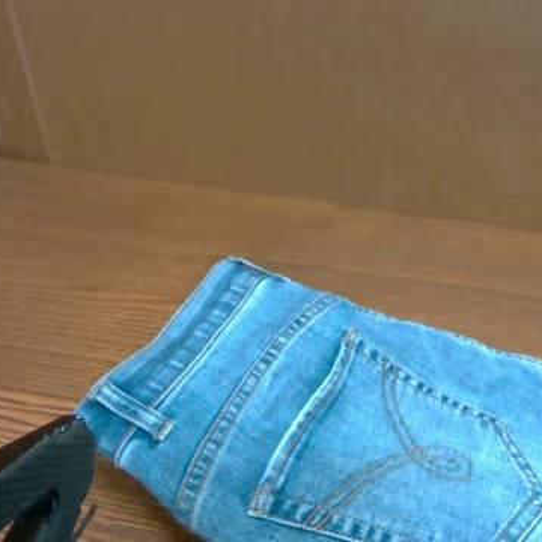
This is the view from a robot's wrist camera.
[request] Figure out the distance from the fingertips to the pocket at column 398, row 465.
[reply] The gap between the jaw tips and the pocket at column 398, row 465 is about 19.5 cm.
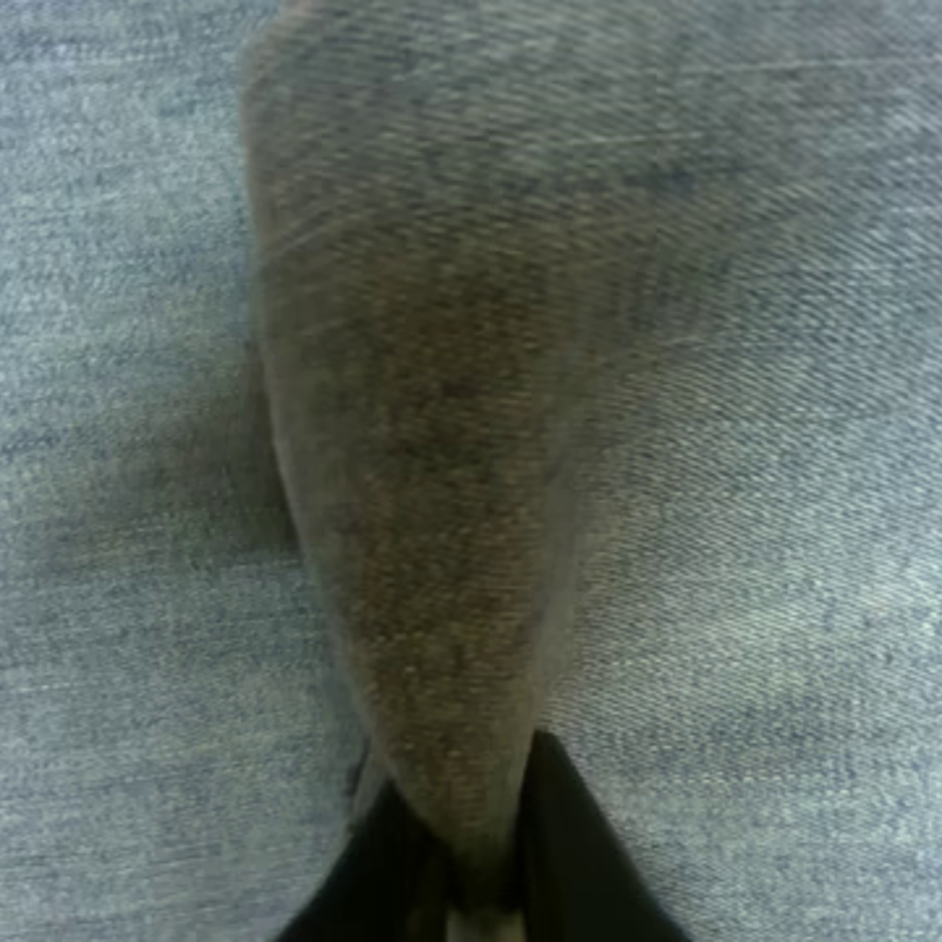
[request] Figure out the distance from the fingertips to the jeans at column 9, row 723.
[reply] The gap between the jaw tips and the jeans at column 9, row 723 is about 8.3 cm.
